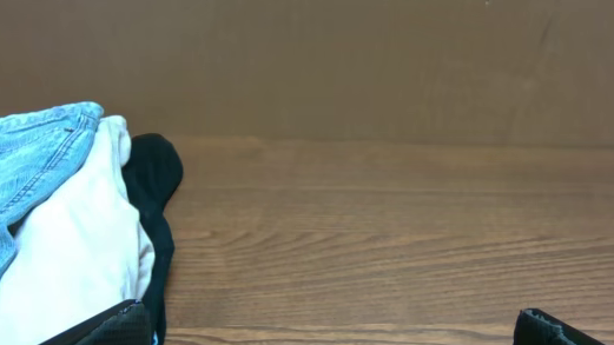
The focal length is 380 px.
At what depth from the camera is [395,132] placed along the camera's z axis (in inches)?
24.17

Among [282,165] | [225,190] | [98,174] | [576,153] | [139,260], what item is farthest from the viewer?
[576,153]

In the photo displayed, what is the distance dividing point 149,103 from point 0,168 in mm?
239

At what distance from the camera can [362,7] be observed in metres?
0.513

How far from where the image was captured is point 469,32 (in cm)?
53.0

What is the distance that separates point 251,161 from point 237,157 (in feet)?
0.080

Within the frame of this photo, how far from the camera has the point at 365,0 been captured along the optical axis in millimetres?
509

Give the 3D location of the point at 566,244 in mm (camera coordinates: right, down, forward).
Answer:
(281, 78, 389)

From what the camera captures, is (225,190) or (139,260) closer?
(139,260)

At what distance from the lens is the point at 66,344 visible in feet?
0.231

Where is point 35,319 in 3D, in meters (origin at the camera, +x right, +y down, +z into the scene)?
(-0.160, 0.088, 0.234)

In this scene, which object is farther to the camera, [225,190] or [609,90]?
[609,90]

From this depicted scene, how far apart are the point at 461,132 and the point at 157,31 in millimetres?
476

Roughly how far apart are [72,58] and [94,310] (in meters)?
0.437

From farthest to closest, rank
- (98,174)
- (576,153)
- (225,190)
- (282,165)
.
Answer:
1. (576,153)
2. (282,165)
3. (225,190)
4. (98,174)

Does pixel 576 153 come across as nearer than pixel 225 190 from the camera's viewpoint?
No

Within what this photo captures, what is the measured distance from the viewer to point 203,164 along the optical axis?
0.531 m

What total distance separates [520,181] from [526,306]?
24.6 centimetres

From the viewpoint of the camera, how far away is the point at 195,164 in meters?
0.530

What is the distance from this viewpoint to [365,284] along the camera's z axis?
1.103 feet

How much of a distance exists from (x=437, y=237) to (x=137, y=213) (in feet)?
0.955

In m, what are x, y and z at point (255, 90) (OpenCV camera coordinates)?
(-0.075, -0.121, 0.576)

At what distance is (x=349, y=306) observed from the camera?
1.030ft
